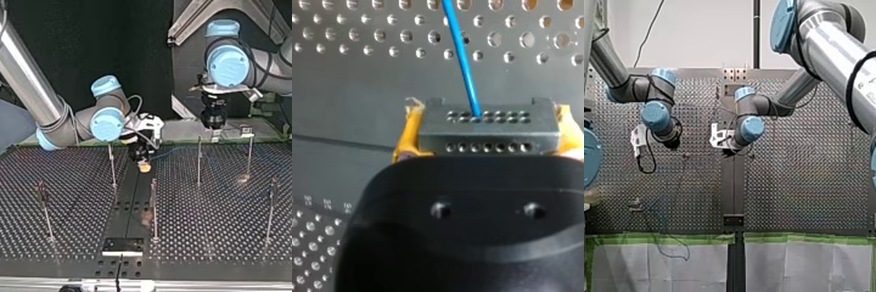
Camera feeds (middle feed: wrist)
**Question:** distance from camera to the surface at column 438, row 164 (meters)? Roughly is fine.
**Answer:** Roughly 0.09 meters.

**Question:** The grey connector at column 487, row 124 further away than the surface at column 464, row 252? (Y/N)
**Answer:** Y

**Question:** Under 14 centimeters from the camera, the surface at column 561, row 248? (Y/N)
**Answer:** Y

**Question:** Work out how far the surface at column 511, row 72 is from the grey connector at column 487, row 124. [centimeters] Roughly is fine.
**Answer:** Straight line: 11 centimeters.

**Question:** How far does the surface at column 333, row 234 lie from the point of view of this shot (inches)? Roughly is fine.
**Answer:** 13 inches.

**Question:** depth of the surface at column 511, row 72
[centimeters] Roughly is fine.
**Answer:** Maybe 22 centimeters.

